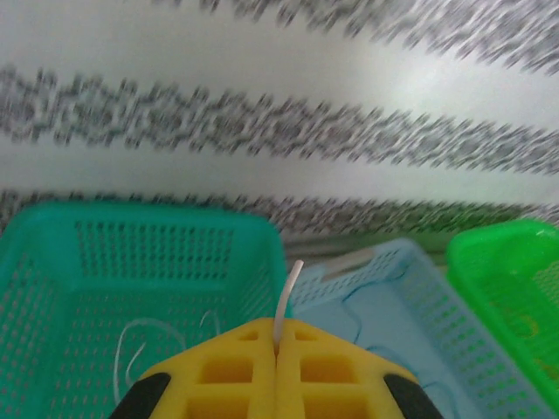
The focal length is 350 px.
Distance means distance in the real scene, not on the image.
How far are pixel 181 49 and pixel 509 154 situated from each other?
427 mm

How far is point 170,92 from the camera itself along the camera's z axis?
29.7cm

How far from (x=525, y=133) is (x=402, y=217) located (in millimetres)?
185

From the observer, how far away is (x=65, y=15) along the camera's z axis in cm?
23.8

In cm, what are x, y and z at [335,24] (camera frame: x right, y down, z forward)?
(5.1, -15.4, 28.0)

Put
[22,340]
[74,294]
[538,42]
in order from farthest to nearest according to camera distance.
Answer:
[74,294] > [538,42] > [22,340]

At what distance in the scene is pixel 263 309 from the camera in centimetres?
35.4

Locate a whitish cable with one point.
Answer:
[285,296]

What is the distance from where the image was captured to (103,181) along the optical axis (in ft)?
1.163

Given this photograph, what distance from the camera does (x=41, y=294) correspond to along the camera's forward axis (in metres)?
0.338

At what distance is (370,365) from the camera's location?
6.8 cm

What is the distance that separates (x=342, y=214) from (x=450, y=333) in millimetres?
200

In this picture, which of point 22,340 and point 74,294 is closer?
point 22,340

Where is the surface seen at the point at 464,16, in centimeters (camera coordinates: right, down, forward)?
(16.6, -17.1, 29.5)

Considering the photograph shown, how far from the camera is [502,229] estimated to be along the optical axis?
0.501 metres

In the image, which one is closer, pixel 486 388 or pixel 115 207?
pixel 115 207

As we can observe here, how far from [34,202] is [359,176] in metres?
0.365

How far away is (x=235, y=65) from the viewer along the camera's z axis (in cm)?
29.1
